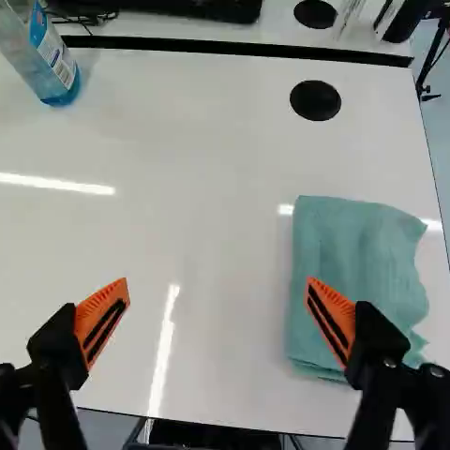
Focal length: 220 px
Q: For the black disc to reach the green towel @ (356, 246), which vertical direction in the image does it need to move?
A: down
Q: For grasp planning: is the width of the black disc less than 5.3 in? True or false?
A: true
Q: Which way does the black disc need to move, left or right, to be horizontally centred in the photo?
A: left
